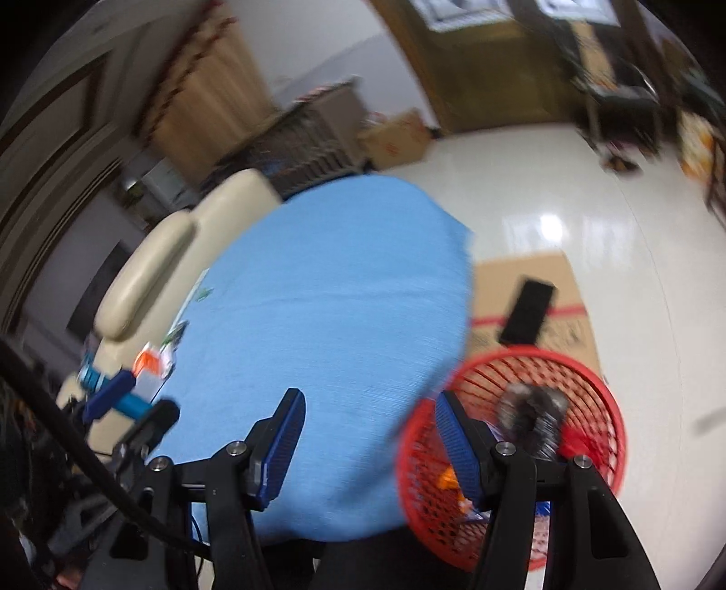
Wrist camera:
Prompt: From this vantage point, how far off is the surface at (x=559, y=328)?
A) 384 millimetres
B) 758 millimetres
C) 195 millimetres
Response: A

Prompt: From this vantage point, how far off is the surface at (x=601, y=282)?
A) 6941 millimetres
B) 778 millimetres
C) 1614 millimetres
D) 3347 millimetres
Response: B

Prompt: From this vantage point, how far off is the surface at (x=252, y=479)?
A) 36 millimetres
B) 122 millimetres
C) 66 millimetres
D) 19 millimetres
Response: C

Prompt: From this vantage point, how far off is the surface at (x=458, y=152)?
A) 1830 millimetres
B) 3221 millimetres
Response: A

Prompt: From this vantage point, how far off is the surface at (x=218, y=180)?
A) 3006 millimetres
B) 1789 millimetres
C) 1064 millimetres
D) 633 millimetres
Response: A

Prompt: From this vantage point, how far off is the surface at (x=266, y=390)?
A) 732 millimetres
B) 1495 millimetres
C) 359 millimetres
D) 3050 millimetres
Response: C

